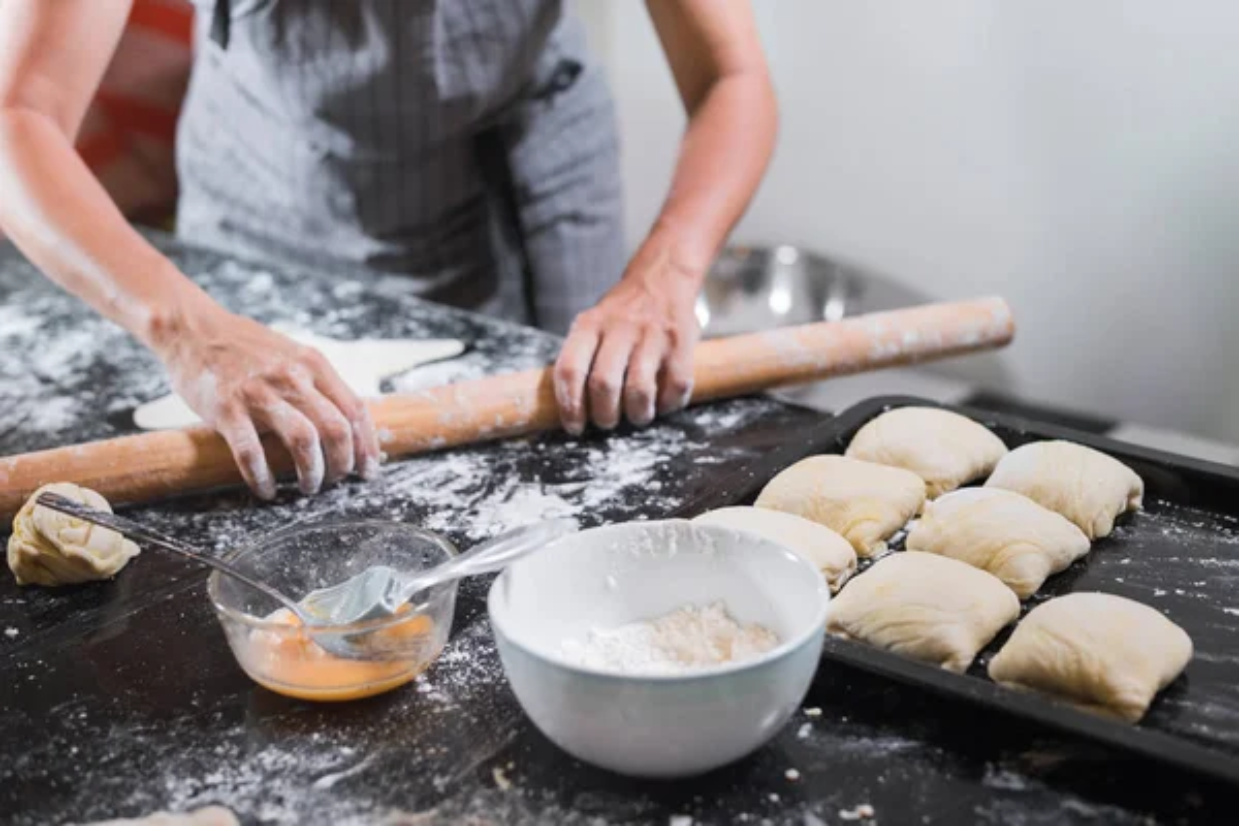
Prompt: Verify: the white ceramic bowl near column 653, row 591 has smaller depth from the camera than the raw dough piece near column 341, row 358. True or false?
Response: true

Prompt: Is the lump of dough near column 1095, row 653 in front of point column 1173, row 118, as seen from the camera? True or false?
Response: true

Prompt: If I'm looking through this camera, how far away is point column 692, row 230 in feet? Roughly is fine.
Response: 4 feet

Prompt: The lump of dough near column 1095, row 653 to the raw dough piece near column 341, row 358, how far in feet? Roughly is fine.
Response: 2 feet

Prompt: is the camera less than 8 feet away from point column 531, row 248
True or false?
Response: true

Prompt: the camera and point column 566, row 164 more than 3 feet apart? True or false?
Response: true

